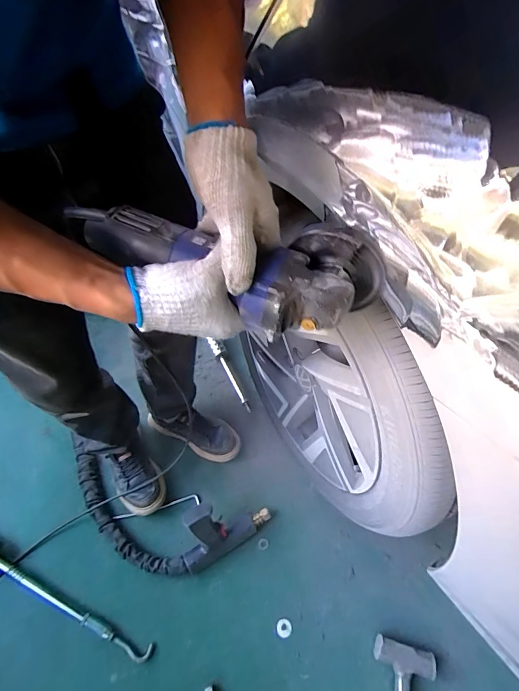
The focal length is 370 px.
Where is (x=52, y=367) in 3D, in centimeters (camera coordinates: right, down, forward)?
(-29.0, 3.1, 51.1)

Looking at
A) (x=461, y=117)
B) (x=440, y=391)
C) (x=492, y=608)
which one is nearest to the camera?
(x=461, y=117)

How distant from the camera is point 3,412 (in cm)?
105.2

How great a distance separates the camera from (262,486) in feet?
3.00

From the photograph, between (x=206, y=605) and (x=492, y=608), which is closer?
(x=492, y=608)

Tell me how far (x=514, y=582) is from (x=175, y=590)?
66.9 centimetres

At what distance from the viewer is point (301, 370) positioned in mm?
735

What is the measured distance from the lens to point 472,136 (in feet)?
0.83

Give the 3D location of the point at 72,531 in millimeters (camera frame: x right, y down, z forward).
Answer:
(-434, 433, 849)

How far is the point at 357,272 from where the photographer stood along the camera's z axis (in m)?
0.36

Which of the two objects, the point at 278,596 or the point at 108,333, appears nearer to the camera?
the point at 278,596

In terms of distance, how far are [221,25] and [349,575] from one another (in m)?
0.96

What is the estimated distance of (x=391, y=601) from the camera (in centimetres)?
78.4

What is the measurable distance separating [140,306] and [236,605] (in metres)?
0.74

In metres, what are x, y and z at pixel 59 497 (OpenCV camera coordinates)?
(-0.497, 0.378, 0.906)

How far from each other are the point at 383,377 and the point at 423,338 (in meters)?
0.13

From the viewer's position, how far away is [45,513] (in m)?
0.87

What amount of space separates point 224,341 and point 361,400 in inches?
26.19

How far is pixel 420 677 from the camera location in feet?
2.28

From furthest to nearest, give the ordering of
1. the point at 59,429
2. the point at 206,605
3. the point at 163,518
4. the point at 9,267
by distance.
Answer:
the point at 59,429 > the point at 163,518 > the point at 206,605 > the point at 9,267

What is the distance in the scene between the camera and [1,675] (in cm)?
68.9

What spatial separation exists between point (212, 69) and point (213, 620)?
909 mm

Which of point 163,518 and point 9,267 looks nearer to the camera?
point 9,267
